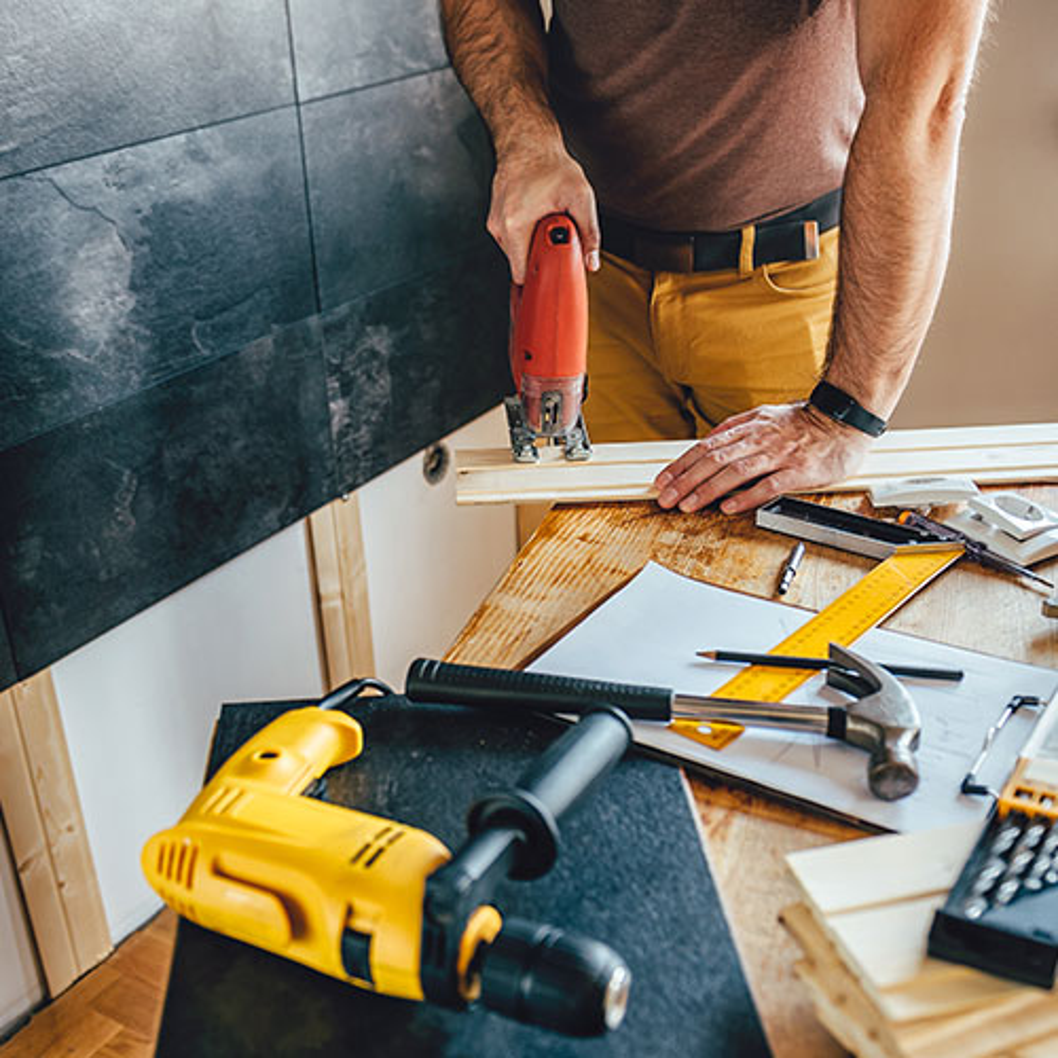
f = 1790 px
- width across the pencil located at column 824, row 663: 6 millimetres
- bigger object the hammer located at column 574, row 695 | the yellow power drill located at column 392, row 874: The hammer
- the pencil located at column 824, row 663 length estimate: 187 millimetres
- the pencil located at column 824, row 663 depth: 1252 millimetres
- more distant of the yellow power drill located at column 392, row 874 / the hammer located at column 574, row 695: The hammer
